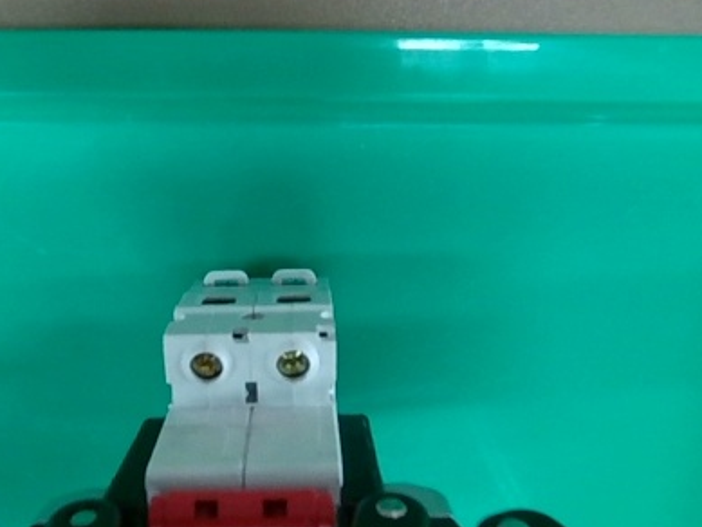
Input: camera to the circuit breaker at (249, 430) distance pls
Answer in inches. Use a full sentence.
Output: The distance between the camera and the circuit breaker at (249, 430) comes out to 5.4 inches.
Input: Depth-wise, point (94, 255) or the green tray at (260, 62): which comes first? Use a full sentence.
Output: Of point (94, 255) and the green tray at (260, 62), the shallower in depth is the green tray at (260, 62).
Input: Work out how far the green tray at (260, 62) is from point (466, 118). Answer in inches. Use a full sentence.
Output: The green tray at (260, 62) and point (466, 118) sit about 2.4 inches from each other.
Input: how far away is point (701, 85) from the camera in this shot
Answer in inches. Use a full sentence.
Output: From where the picture was taken, point (701, 85) is about 5.8 inches away.
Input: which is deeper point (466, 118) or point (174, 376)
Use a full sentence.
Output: Given point (466, 118) and point (174, 376), the farther one from the lens is point (466, 118).
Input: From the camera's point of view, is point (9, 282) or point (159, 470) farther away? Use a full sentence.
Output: In this photo, of point (159, 470) and point (9, 282), the more distant one is point (9, 282).
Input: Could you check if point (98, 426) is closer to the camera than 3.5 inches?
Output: no
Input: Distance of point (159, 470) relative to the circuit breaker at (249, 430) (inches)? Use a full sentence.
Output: The real-world distance between the circuit breaker at (249, 430) and point (159, 470) is approximately 0.8 inches.
